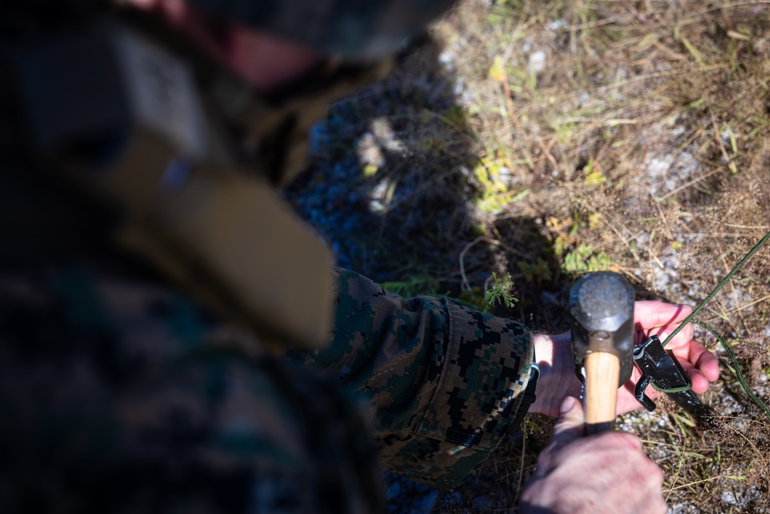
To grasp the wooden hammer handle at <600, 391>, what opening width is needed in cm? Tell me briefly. About 3.1cm across.
